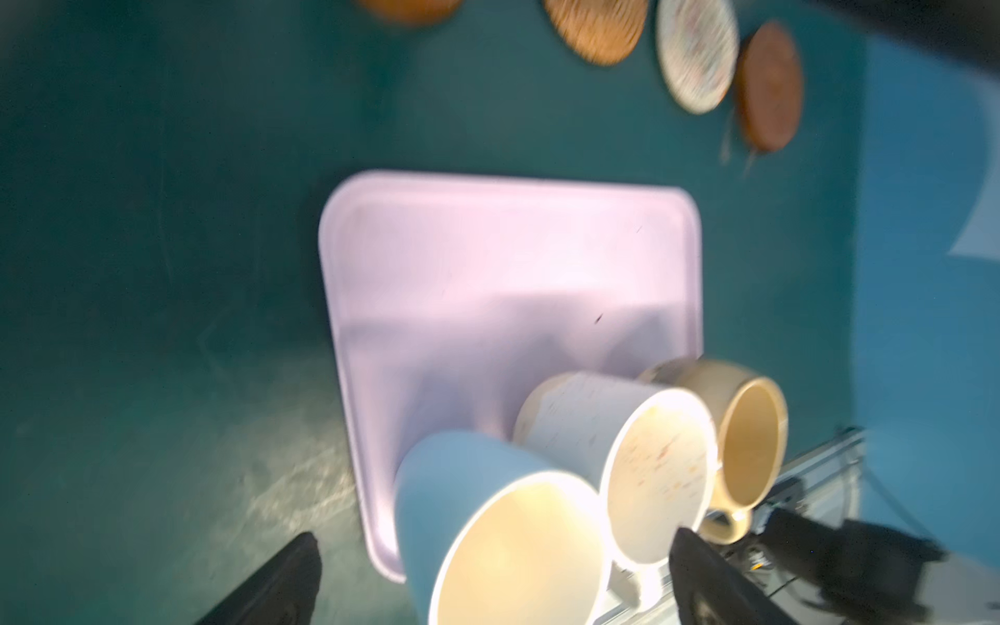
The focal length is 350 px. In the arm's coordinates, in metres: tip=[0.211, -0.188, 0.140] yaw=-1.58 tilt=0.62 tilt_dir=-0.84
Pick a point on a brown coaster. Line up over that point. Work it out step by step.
Brown coaster: at (599, 27)
Where the gripper would land: (388, 426)
Offset right in the picture ~ 0.153 m
Offset up in the picture ~ 0.254 m
Picture right, in the arm's axes = (cos(yaw), sin(yaw)) = (cos(-1.58), sin(-1.58)) = (-0.009, -1.000)
Picture up, in the arm's axes = (-sin(yaw), cos(yaw)) = (1.000, -0.009)
Move = offset right * picture right + offset up * picture up = 0.153 * (-0.009, -1.000) + 0.254 * (1.000, -0.009) = (0.253, -0.155) m
New position = tip + move = (0.211, -0.188) + (0.253, -0.155) = (0.464, -0.343) m
Distance to move = sqrt(0.253**2 + (-0.155)**2) = 0.297 m
Lined up to begin with (within 0.02 m)? 0.297 >= 0.02, so no
